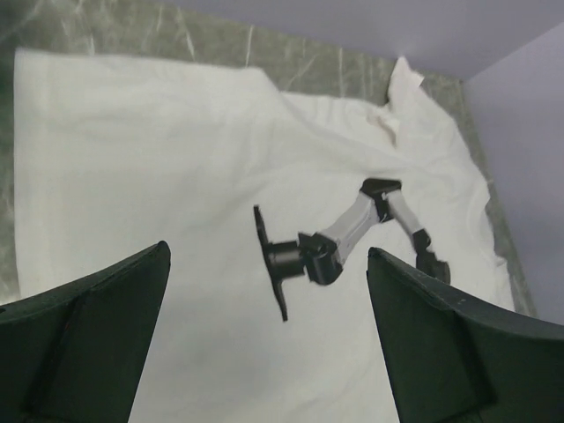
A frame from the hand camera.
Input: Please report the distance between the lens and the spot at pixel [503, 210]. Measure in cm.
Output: 65 cm
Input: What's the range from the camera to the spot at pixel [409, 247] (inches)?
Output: 19 in
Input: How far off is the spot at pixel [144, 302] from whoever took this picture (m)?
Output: 0.12 m
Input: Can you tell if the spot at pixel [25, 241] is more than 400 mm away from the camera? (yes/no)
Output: No
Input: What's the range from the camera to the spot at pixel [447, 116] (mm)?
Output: 623 mm
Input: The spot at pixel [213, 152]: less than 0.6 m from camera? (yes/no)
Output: Yes
